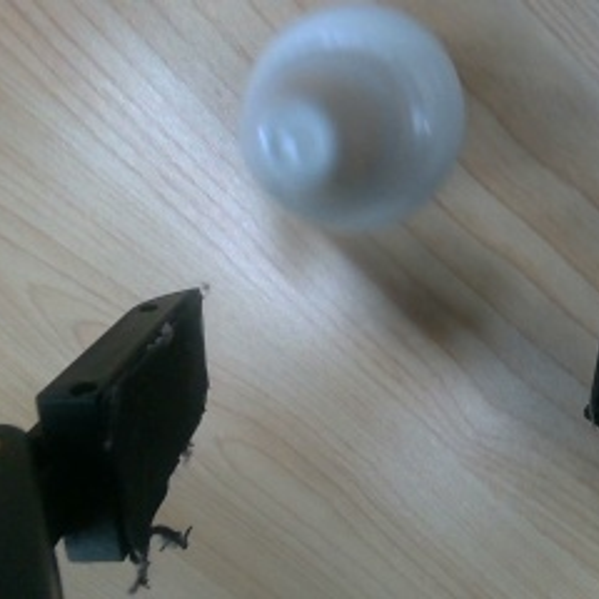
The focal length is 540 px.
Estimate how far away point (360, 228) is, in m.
0.129
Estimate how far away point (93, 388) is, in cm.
6.7
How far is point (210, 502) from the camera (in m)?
0.165
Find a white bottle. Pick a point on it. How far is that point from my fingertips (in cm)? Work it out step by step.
Where the fingertips would meet: at (388, 330), depth: about 11.2 cm
White bottle: at (353, 123), depth: about 12.1 cm
Ahead = object depth - fingertip depth = 12.1 - 11.2 = 0.9 cm
Right of the fingertips: about -0.7 cm
Down from the fingertips: about -4.6 cm
Distance = sqrt(ahead^2 + right^2 + down^2) = sqrt(0.9^2 + (-0.7)^2 + (-4.6)^2) = 4.7 cm
